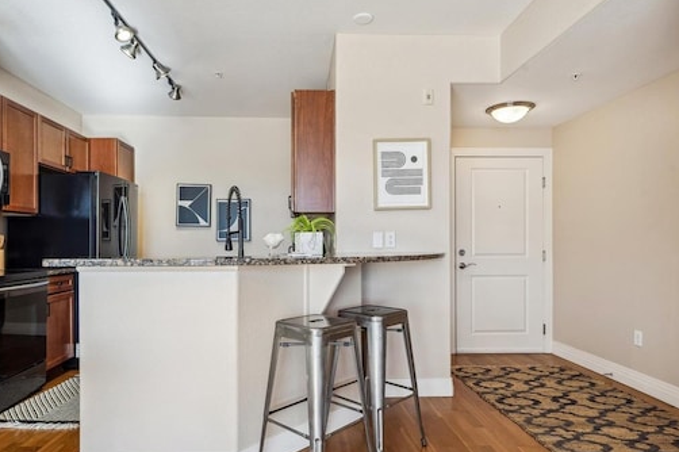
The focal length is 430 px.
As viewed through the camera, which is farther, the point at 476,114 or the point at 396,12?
the point at 476,114

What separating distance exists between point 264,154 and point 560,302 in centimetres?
349

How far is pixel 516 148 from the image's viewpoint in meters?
4.48

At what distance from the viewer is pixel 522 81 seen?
3.29 meters

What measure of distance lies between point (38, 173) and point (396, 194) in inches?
121

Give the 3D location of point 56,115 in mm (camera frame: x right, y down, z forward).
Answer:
(-2856, -1106, 4178)

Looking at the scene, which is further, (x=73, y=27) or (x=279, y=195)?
(x=279, y=195)

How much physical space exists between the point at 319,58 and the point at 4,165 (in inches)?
99.7

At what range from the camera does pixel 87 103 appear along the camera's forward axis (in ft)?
14.1

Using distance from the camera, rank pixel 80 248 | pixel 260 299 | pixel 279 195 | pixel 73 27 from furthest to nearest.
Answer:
pixel 279 195 → pixel 80 248 → pixel 73 27 → pixel 260 299

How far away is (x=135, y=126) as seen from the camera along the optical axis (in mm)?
4771

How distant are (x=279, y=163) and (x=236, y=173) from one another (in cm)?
51

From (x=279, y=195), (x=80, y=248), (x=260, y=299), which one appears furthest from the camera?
(x=279, y=195)

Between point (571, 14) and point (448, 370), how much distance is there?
2.36m

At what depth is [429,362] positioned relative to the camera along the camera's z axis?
3123 millimetres

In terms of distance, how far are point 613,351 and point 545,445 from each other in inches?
69.0

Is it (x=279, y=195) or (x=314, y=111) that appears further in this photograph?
(x=279, y=195)

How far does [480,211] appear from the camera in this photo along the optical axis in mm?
4419

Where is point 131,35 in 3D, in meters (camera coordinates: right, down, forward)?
(-1.30, -1.18, 2.64)

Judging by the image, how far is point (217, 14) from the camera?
278 centimetres

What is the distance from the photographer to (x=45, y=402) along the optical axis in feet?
9.10

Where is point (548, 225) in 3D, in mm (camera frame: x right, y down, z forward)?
(2102, 3, 4473)

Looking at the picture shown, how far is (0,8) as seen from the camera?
259 centimetres
